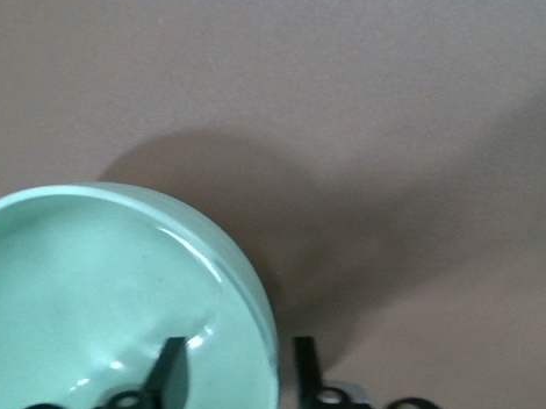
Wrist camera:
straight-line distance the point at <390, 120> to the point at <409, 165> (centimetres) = 1.9
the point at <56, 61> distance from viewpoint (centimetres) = 18.7
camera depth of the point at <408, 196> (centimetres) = 17.7
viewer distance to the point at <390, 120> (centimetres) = 17.0
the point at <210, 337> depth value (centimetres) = 19.0
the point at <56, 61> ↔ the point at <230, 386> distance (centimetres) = 15.3
